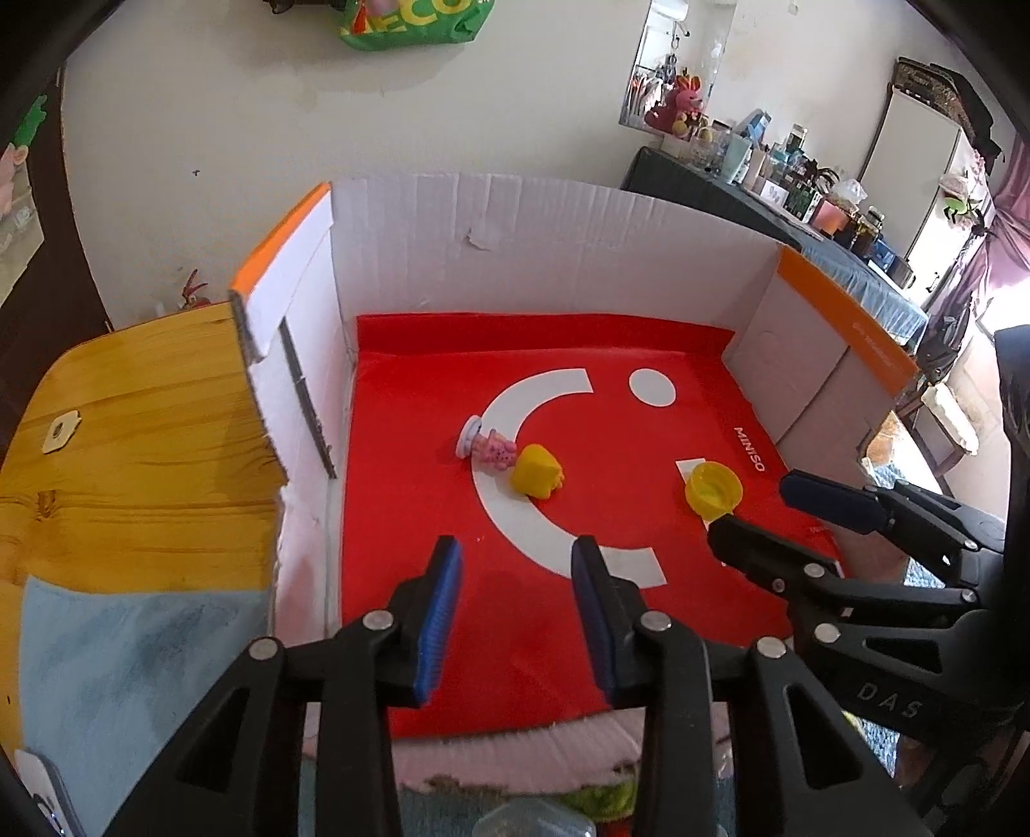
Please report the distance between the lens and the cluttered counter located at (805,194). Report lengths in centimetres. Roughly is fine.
80 cm
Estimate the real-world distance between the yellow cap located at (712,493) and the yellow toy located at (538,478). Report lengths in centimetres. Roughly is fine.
9 cm
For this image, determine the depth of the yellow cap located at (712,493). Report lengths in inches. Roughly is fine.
7 in
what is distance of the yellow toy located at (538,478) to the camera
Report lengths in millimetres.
170 mm
